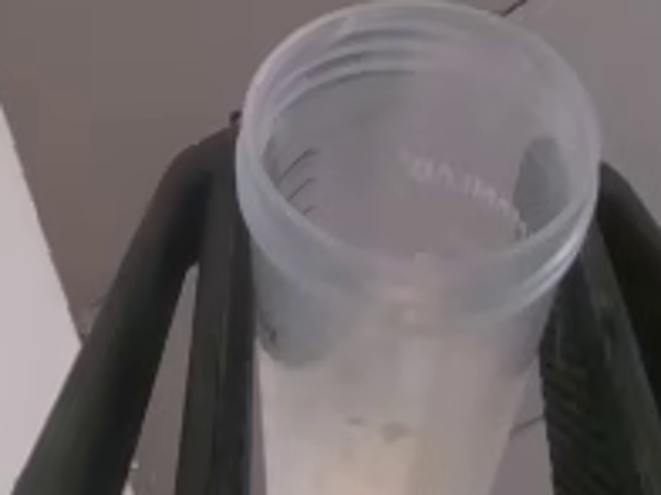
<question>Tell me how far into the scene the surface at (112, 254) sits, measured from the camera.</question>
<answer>138 centimetres.</answer>
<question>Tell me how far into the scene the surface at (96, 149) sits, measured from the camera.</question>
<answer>132 centimetres.</answer>
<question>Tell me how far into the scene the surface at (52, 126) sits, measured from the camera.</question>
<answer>132 centimetres.</answer>
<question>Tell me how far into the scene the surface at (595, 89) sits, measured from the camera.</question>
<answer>107 centimetres.</answer>
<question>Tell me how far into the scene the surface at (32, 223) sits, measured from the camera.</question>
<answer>44 centimetres.</answer>
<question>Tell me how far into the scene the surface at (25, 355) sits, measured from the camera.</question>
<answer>40 centimetres.</answer>
